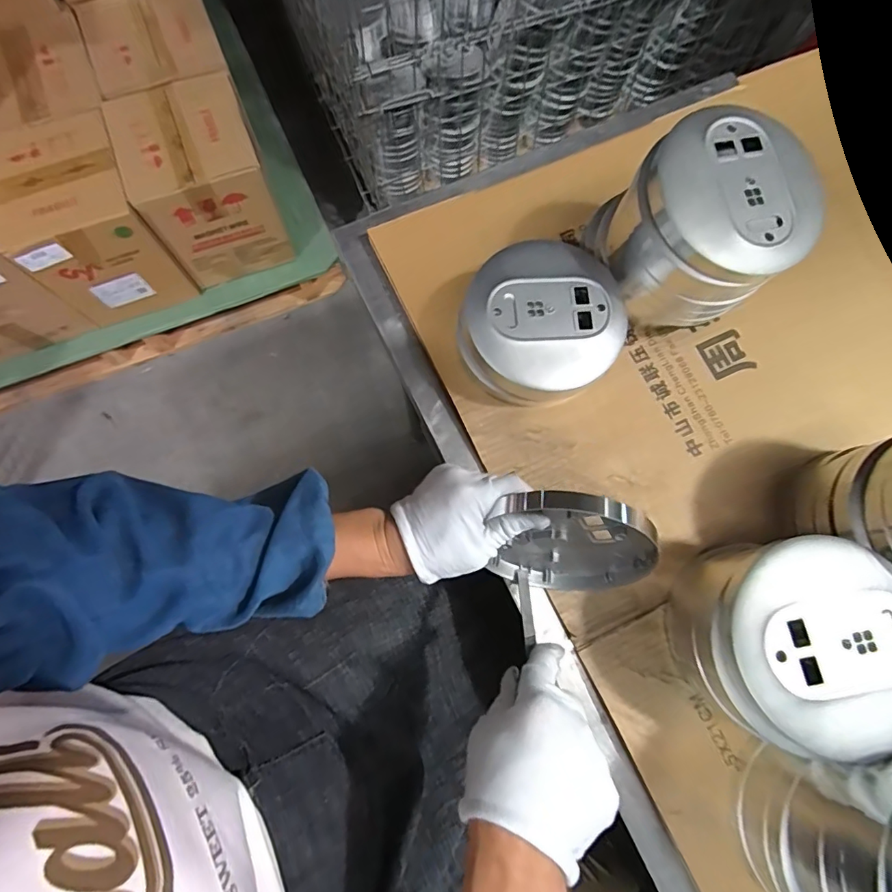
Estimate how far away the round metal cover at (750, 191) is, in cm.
37.8
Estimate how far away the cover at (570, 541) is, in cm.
38.1
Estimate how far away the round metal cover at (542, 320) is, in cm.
44.3
